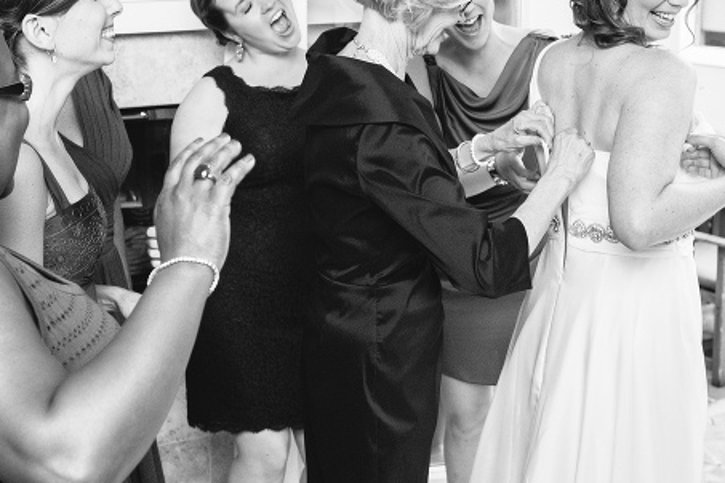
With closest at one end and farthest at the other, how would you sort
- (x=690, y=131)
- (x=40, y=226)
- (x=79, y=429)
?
(x=79, y=429), (x=40, y=226), (x=690, y=131)

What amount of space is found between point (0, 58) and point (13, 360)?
38 centimetres

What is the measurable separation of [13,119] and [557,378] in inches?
60.9

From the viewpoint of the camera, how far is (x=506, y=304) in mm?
2977

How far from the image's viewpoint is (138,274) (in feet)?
11.2

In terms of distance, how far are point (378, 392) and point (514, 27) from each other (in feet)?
4.71

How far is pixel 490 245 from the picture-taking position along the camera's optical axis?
82.8 inches

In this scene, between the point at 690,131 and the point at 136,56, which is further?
the point at 136,56

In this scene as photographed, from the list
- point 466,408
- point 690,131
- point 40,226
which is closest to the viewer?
point 40,226

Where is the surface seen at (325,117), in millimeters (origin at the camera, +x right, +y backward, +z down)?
(-69, -2158, -233)

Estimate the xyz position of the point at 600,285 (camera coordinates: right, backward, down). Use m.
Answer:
(0.51, -2.50, 0.09)

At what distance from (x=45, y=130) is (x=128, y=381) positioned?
1.11 metres

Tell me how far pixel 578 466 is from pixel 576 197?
0.58 meters

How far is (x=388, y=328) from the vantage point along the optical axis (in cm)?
227

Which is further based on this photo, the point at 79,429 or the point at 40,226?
the point at 40,226

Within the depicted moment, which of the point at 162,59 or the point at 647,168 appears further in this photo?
the point at 162,59

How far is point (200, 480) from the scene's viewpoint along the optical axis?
3.51 m

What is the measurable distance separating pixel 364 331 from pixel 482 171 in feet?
2.06

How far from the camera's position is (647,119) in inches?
87.5

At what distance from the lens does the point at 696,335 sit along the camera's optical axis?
8.33ft

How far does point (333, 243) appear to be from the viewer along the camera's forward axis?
2268mm

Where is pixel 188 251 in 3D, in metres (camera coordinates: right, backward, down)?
(-0.20, -1.31, 0.01)

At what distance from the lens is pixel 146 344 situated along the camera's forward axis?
120 cm
